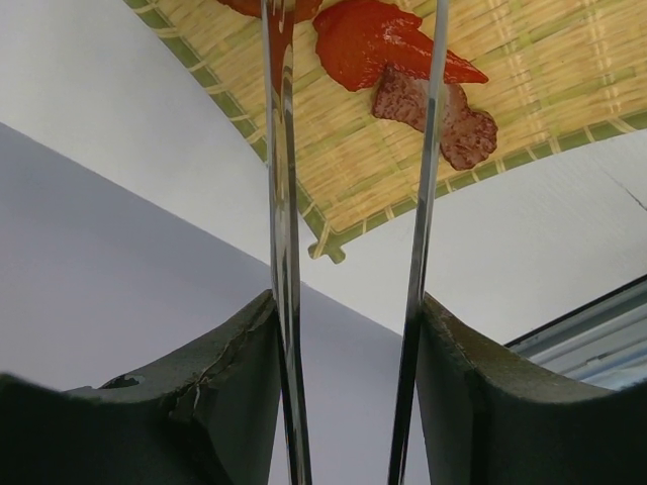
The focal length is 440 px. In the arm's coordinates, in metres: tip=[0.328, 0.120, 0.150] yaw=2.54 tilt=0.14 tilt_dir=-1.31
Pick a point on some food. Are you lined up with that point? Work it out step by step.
Food: pixel (468, 138)
Spot straight below the gripper: (375, 124)
Error right in the picture ≈ 0.049 m
Error up in the picture ≈ -0.002 m
Picture right, in the arm's axes = (cos(yaw), sin(yaw)) = (cos(2.54), sin(2.54)) = (-0.824, 0.566)
Picture up, in the arm's axes = (-sin(yaw), cos(yaw)) = (-0.566, -0.824)
Move = error right · picture right + error up · picture up = 0.049 · (-0.824, 0.566) + (-0.002) · (-0.566, -0.824) = (-0.039, 0.029) m
Goal = tip + move = (0.328, 0.120) + (-0.039, 0.029) = (0.289, 0.149) m
Distance to move = √((-0.039)² + 0.029²) = 0.049 m
Lined up (within 0.02 m)? 0.049 ≥ 0.02, so no
